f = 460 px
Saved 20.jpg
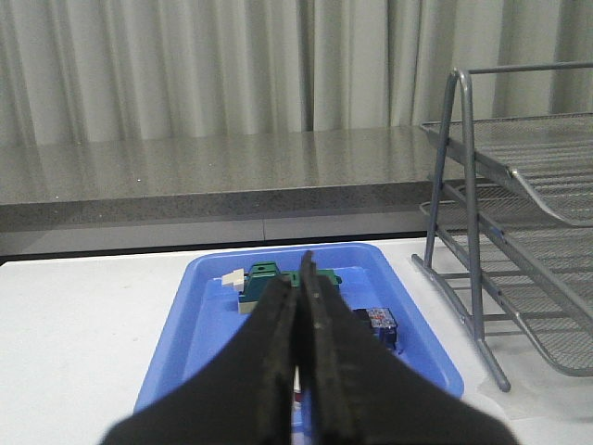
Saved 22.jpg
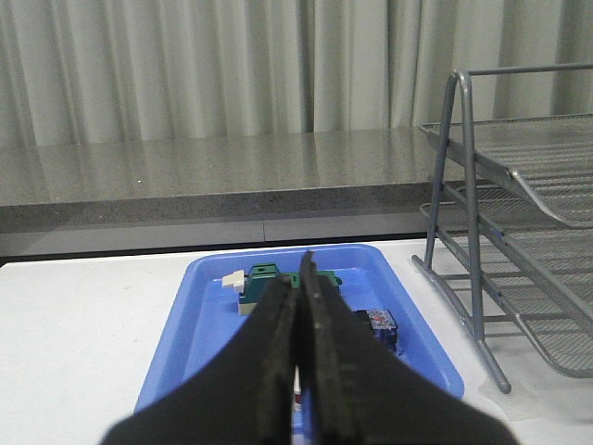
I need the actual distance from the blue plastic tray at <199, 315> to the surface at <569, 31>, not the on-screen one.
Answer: about 121.8 centimeters
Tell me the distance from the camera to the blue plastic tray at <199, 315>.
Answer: about 53.5 centimeters
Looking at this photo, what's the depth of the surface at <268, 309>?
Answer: about 9.4 centimeters
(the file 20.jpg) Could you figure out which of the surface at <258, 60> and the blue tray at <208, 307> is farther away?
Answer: the surface at <258, 60>
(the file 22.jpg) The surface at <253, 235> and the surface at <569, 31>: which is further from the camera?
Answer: the surface at <569, 31>
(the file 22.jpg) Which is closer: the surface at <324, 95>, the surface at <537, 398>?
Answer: the surface at <537, 398>
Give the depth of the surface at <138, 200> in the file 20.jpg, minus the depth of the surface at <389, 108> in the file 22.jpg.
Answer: -56.2 centimeters
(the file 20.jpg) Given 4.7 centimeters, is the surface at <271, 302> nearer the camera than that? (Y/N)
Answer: N
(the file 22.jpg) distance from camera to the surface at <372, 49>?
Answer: about 117.9 centimeters
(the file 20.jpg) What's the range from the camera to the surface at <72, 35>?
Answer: about 112.8 centimeters
